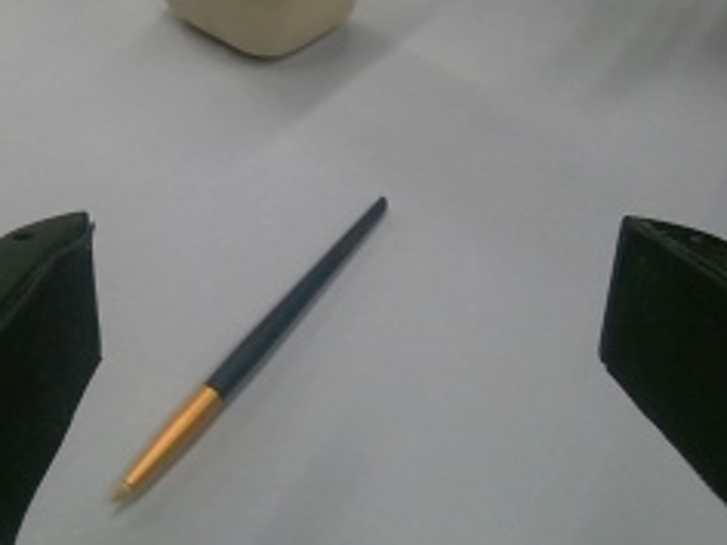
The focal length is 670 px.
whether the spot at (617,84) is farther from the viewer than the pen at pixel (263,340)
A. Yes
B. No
A

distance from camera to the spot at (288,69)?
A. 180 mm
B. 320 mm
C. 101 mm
B

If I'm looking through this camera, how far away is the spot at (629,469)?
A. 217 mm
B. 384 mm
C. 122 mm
A

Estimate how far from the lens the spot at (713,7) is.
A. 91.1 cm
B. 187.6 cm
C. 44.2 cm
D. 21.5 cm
C

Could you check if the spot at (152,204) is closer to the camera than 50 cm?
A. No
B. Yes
B

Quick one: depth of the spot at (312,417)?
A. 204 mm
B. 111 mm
A

